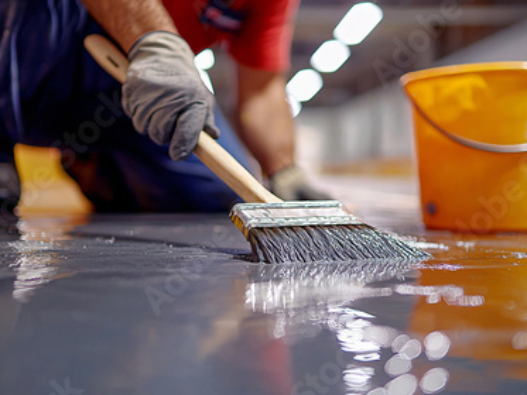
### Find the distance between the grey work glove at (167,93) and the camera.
81.3 cm

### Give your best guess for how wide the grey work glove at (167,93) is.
9.5 cm

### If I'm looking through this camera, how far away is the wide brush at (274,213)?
67.9 cm

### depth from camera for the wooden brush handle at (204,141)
80.3 cm

